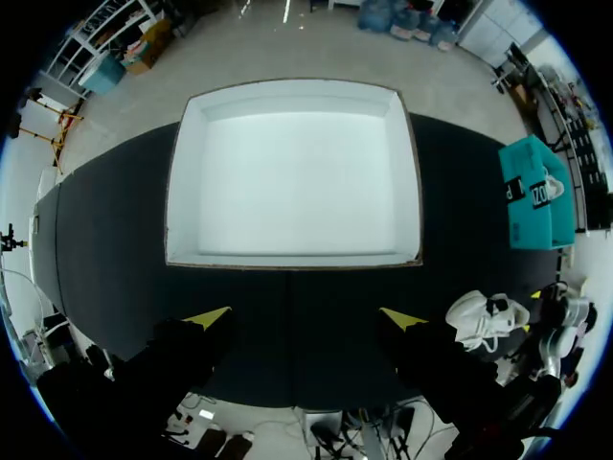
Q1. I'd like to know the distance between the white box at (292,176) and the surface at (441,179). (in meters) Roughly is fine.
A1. 0.31m

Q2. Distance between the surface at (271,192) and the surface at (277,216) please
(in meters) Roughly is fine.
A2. 0.04m

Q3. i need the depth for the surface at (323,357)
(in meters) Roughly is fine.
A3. 0.35m

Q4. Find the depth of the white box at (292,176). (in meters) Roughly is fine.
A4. 0.35m

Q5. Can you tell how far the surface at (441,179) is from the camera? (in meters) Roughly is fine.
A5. 0.35m

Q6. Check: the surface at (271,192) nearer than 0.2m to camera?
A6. Nope

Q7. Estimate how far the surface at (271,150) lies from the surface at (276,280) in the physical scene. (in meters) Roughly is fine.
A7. 0.24m

